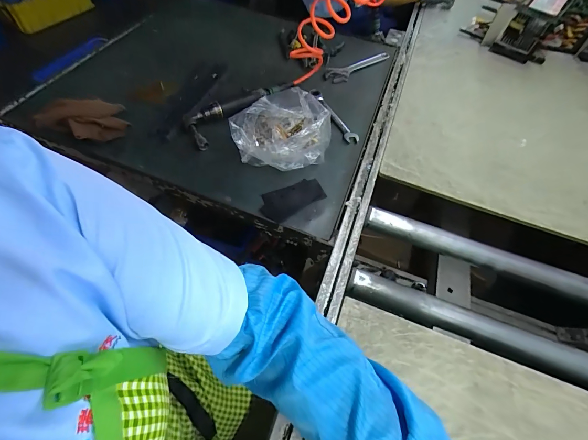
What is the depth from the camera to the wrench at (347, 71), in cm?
85.6
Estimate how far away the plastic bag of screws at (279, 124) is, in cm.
62.9
